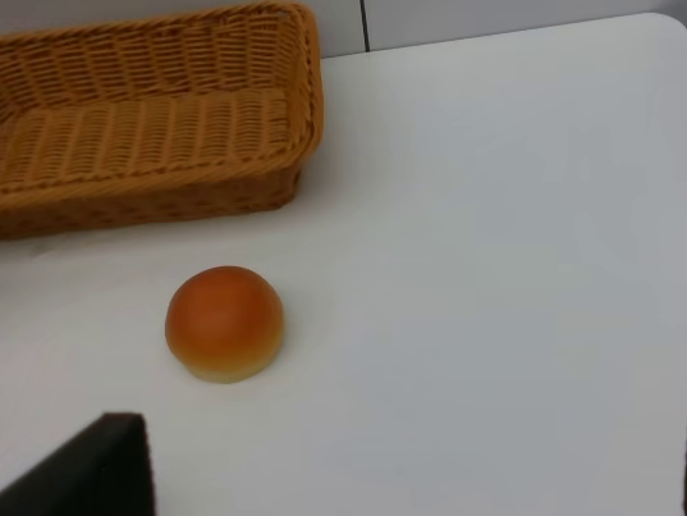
Operator: If the gripper were to line up with the peach-like fruit at (x=224, y=323), would it shift left or right?
Robot: left
Operator: Tell me the along-axis distance from the gripper's tips to the peach-like fruit at (x=224, y=323).
Robot: 27.6 cm
